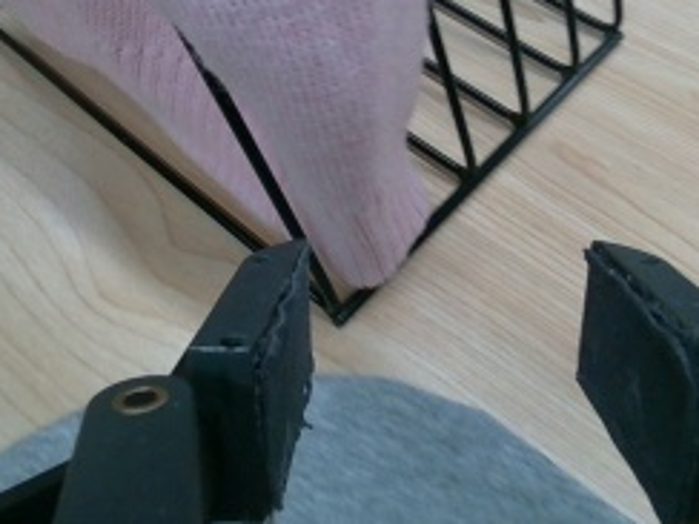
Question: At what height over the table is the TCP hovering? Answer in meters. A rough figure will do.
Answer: 0.06

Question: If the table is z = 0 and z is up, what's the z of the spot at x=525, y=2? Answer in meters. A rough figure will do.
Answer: 0.00

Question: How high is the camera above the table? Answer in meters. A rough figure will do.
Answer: 0.16

